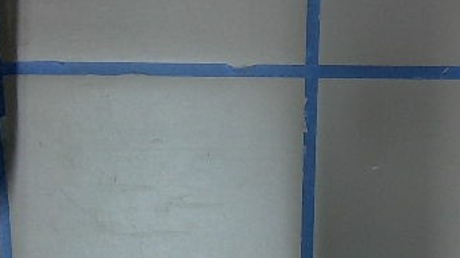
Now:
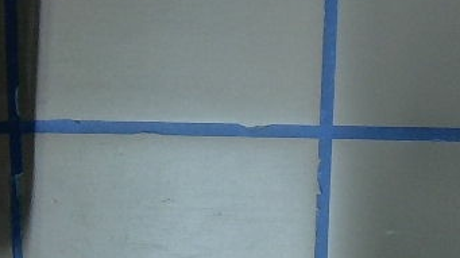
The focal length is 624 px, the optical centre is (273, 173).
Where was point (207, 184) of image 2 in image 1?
[195, 124]
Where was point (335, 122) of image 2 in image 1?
[320, 61]
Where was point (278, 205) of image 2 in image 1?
[266, 144]
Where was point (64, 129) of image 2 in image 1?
[47, 70]
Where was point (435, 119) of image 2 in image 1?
[416, 58]
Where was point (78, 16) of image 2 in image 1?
out of view
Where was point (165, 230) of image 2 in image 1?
[154, 171]
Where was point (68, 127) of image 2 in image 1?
[53, 69]
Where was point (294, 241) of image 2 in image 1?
[282, 178]
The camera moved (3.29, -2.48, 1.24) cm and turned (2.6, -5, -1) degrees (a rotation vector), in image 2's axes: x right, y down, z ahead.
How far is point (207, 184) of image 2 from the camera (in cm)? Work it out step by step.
In image 1: (195, 124)
Lens distortion: small
Without the rotation = (195, 124) rotated by (-2.6, 5, 1) degrees = (251, 152)
Shift in x = 251 - 207 = 44 px
Pixels from centre = 251 - 273 = -22 px
Depth = (focal length × move right - pixels from centre × move ahead) / shift = (624 × 3.29 - (-22) × 1.24) / 44 = (2052.96 - (-27.28)) / 44 = 2080.24 / 44 = 47.3 cm
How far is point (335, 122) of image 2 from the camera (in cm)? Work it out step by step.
In image 1: (320, 61)
Lens distortion: small
Without the rotation = (320, 61) rotated by (-2.6, 5, 1) degrees = (376, 90)
Shift in x = 376 - 335 = 41 px
Pixels from centre = 376 - 273 = 103 px
Depth = (focal length × move right - pixels from centre × move ahead) / shift = (624 × 3.29 - 103 × 1.24) / 41 = (2052.96 - 127.72) / 41 = 1925.24 / 41 = 47.0 cm
